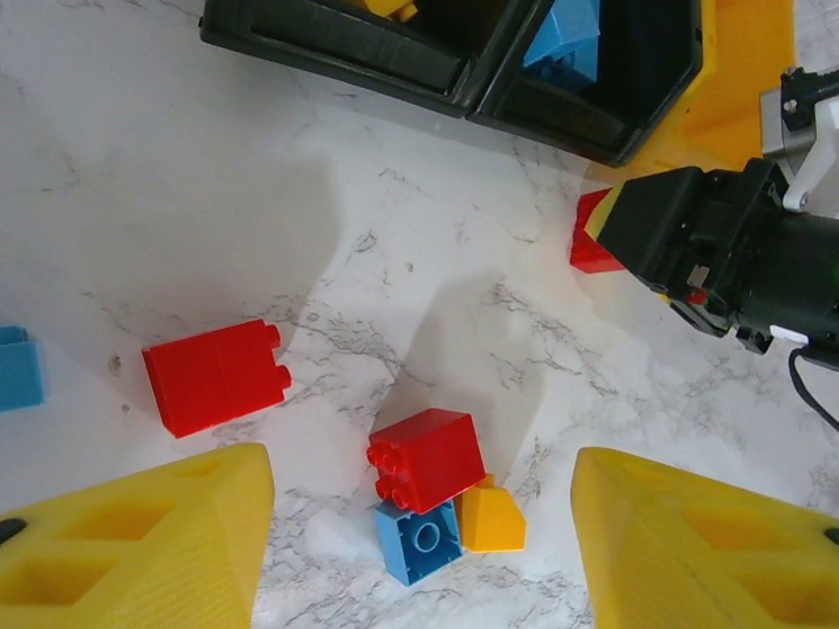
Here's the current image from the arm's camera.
Input: Which way — right or left — should the gripper move to line up with the yellow brick at (x=492, y=518)?
Output: Right
Input: Horizontally in the image, which side of the gripper is the longer red brick at (x=215, y=376) on?
Output: Left
Input: The longer red brick at (x=215, y=376) is the goal: which vertical direction on screen gets the blue brick at (x=417, y=540) there?
Output: Up
Input: Horizontally in the photo, is the path from the longer red brick at (x=215, y=376) to the red cube at (x=426, y=459) to the right or to the left?
Output: Right
